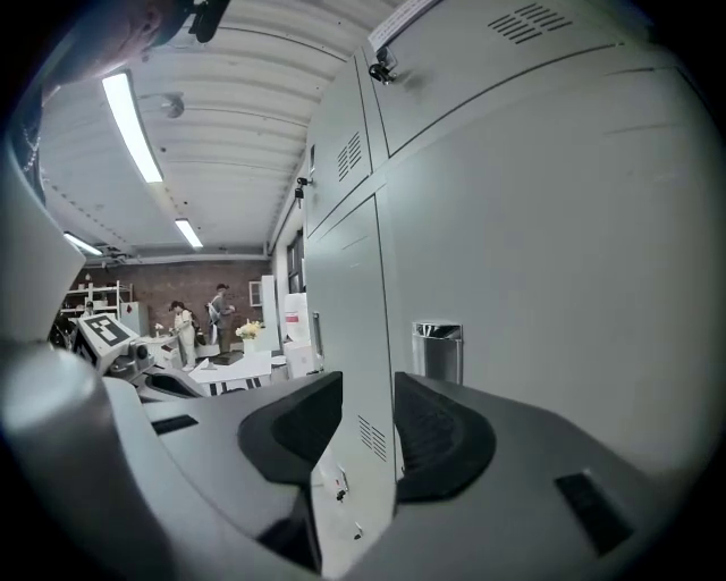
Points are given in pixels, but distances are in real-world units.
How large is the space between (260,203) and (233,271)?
2097 mm

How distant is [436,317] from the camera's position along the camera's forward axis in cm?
13.5

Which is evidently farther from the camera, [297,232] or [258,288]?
[258,288]

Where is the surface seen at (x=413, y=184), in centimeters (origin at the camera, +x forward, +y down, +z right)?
(14.5, -10.0, 4.6)

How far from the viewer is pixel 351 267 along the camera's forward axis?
0.794 feet

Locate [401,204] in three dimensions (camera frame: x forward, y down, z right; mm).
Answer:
(161, -85, 36)

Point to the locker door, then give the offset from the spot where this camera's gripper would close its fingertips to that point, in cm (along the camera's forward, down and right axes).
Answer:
[353,319], offset (13.7, -1.0, -1.0)

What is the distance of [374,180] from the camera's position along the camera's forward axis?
19.1cm

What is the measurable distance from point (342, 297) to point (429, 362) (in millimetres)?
168

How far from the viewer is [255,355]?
150.8cm

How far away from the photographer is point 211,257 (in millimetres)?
3209

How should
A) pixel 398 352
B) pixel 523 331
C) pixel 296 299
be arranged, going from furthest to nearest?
pixel 296 299
pixel 398 352
pixel 523 331

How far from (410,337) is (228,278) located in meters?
4.776

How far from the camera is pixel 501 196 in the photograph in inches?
3.43

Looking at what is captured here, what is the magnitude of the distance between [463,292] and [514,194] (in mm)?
75

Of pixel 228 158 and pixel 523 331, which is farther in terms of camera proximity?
pixel 228 158

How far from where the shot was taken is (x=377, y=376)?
0.203m

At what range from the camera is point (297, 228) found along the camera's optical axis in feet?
9.831
